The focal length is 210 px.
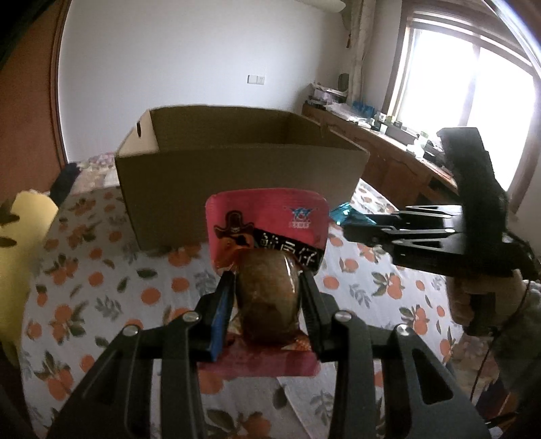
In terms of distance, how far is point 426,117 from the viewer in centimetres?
127.9

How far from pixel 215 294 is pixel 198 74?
6.538ft

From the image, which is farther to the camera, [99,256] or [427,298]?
[427,298]

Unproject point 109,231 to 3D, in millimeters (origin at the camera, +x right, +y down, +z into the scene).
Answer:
(-221, 10, 226)

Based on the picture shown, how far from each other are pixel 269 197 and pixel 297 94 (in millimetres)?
2296

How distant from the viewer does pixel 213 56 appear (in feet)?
4.443

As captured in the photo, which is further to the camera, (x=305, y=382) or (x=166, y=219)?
(x=166, y=219)

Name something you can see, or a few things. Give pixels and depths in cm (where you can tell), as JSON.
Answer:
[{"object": "cardboard box", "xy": [236, 185]}, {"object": "pink snack packet", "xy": [266, 230], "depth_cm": 12.0}]

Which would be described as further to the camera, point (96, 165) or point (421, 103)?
point (421, 103)

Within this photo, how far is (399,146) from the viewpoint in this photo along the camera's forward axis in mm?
1227

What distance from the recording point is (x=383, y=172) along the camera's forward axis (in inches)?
53.61

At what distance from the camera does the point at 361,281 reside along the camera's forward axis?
9.46 inches

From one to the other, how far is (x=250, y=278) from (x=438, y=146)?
1966mm

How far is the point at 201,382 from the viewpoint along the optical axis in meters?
0.127

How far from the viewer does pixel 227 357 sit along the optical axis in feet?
0.272

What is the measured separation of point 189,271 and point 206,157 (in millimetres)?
122

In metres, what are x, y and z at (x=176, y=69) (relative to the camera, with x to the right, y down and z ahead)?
(-0.799, -1.344, 1.294)

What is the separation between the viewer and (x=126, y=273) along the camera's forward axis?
18.8cm
